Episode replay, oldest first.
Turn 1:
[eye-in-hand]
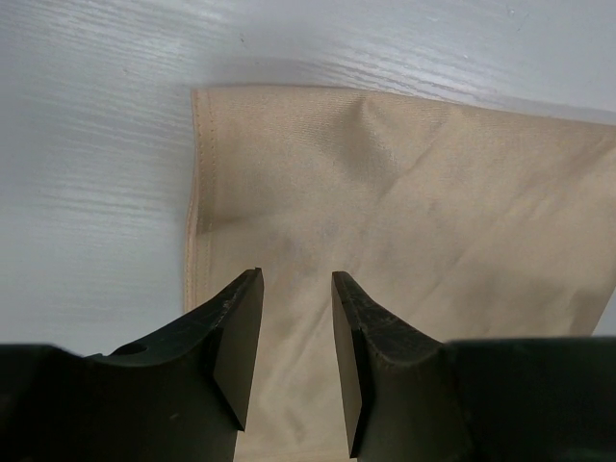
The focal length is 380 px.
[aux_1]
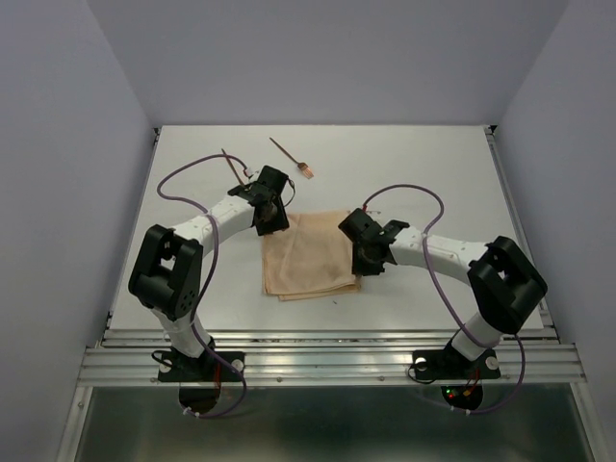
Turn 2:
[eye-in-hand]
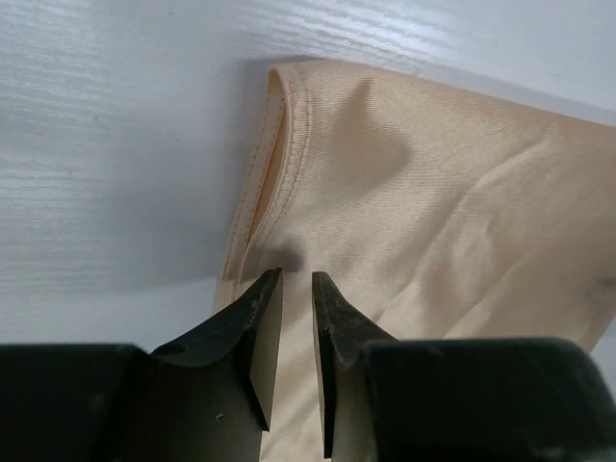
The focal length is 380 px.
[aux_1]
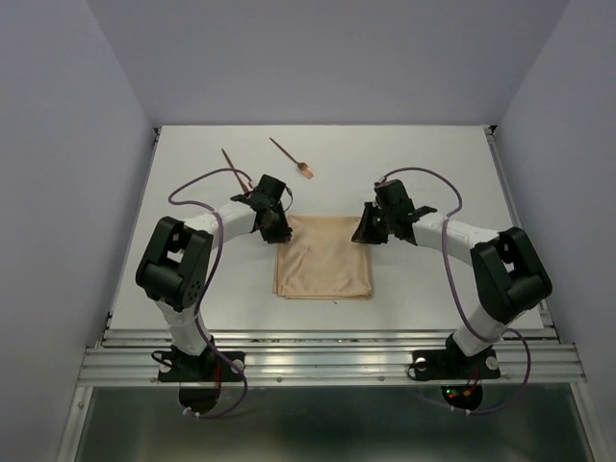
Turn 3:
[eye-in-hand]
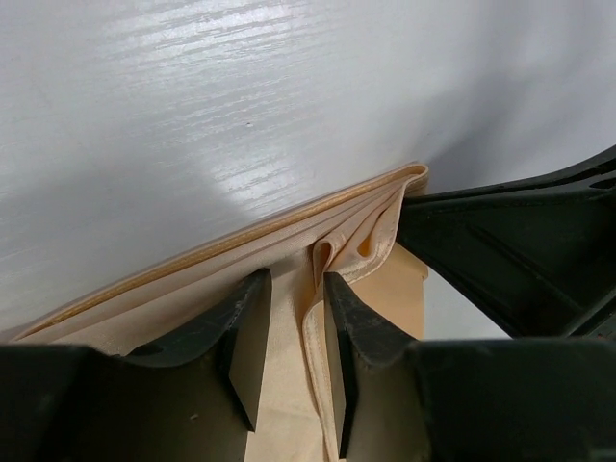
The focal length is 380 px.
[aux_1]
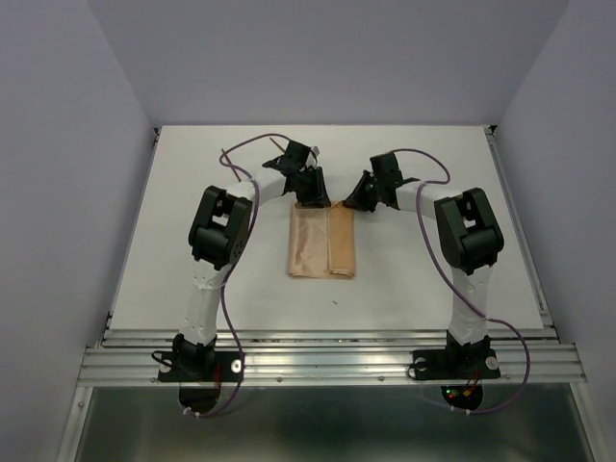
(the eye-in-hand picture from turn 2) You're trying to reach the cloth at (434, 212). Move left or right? right
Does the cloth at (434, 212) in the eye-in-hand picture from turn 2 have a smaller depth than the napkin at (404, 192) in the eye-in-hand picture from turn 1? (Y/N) Y
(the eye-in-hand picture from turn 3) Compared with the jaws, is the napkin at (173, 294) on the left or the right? left
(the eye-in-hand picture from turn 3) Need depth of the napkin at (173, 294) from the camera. 13.4 cm
